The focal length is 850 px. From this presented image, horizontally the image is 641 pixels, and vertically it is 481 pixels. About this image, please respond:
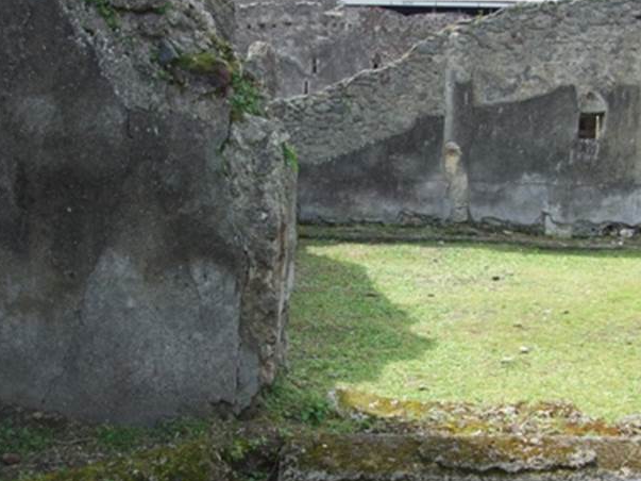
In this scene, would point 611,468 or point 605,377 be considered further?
point 605,377

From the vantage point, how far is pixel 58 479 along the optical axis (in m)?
3.21

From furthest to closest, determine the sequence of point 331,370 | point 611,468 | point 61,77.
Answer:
point 331,370 → point 61,77 → point 611,468

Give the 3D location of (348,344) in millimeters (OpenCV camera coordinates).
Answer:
(215, 805, 6575)

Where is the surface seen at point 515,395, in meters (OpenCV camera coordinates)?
(1.22, 0.97, 5.32)

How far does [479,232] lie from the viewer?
498 inches

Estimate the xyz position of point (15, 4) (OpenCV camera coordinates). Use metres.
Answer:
(-1.42, -1.09, 4.00)

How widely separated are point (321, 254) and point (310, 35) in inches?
391

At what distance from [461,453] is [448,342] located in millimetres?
3323

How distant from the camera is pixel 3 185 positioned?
410cm

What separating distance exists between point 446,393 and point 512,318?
2531mm

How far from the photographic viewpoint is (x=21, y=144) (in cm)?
410

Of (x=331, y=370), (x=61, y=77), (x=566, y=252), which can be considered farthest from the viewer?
(x=566, y=252)

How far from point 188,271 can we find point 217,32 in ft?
4.04

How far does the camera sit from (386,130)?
42.3 ft

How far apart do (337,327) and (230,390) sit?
3.01 m

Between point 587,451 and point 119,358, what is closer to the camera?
point 587,451

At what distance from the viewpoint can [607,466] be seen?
3384mm

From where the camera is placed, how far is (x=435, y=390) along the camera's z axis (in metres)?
5.43

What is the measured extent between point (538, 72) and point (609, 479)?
9986 mm

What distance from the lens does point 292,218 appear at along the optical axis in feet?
16.5

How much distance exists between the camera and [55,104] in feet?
13.3

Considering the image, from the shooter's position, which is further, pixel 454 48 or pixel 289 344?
pixel 454 48
